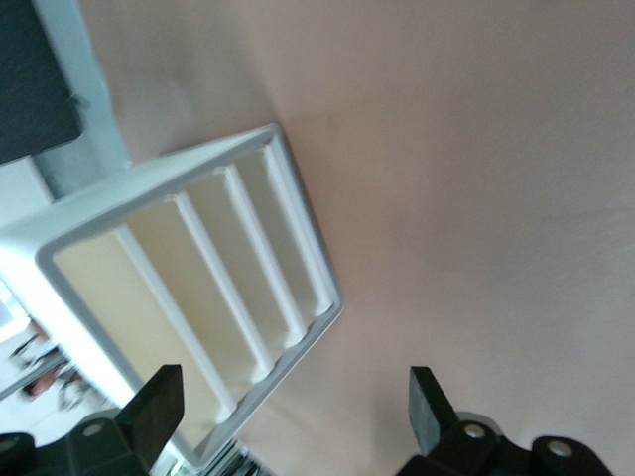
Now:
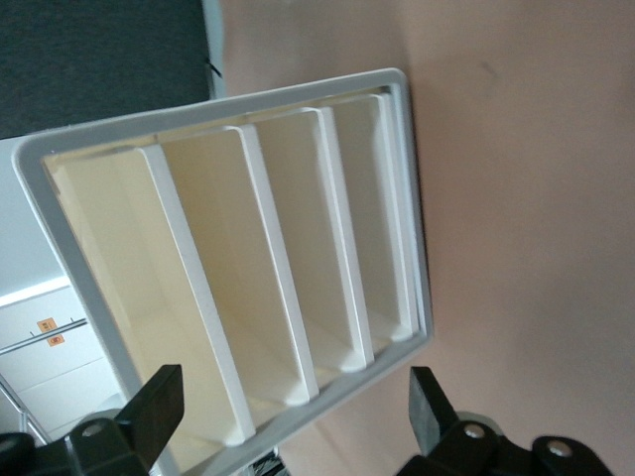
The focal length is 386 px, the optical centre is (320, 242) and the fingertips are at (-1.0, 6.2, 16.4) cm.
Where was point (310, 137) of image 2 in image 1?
[224, 189]
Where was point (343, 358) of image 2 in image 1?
[284, 339]
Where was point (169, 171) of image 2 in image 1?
[136, 239]
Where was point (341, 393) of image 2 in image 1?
[289, 363]
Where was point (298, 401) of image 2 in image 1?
[260, 377]
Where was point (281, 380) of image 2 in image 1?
[244, 367]
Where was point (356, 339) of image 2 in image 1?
[290, 322]
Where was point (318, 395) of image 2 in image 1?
[274, 368]
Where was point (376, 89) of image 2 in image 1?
[263, 142]
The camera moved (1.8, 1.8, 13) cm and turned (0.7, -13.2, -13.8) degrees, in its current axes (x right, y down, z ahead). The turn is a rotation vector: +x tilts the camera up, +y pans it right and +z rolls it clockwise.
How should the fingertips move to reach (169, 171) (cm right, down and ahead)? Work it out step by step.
In image 1: (136, 239)
Lens distortion: small
Corrected for the turn = (136, 239) rotated by (-0.7, 13.2, 13.8) degrees = (240, 213)
Shift in x = 240 - 169 = 71 px
Pixels from centre = 240 - 320 = -80 px
Depth = (focal length * move right - pixels from centre * move ahead) / shift = (386 * 1.8 - (-80) * 13) / 71 = (694.8 - (-1040)) / 71 = 1734.8 / 71 = 24.4 cm
Right of the camera = (x - centre x) * depth / focal length = (169 - 320) * 24.4 / 386 = -9.5 cm
Down from the camera = (y - centre y) * depth / focal length = (171 - 242) * 24.4 / 386 = -4.5 cm
Offset = (right, down, depth) - fingertips = (-9.5, -4.5, 24.4) - (-1.0, 6.2, 16.4) = (-8.5, -10.7, 8.0) cm
Would the fingertips close on that exact spot? no
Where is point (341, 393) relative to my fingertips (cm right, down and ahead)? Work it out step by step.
In image 1: (289, 363)
Lens distortion: small
Corrected for the turn = (289, 363) rotated by (-0.7, 13.2, 13.8) degrees = (349, 368)
Shift in y = 368 - 393 = -25 px
Pixels from centre = 368 - 242 = 126 px
Depth = (focal length * move down - pixels from centre * move ahead) / shift = (386 * 1.8 - 126 * 13) / (-25) = (694.8 - 1638) / (-25) = -943.2 / (-25) = 37.7 cm
Right of the camera = (x - centre x) * depth / focal length = (341 - 320) * 37.7 / 386 = 2.1 cm
Down from the camera = (y - centre y) * depth / focal length = (393 - 242) * 37.7 / 386 = 14.7 cm
Offset = (right, down, depth) - fingertips = (2.1, 14.7, 37.7) - (-1.0, 6.2, 16.4) = (3.1, 8.5, 21.3) cm
Would the fingertips close on that exact spot? no
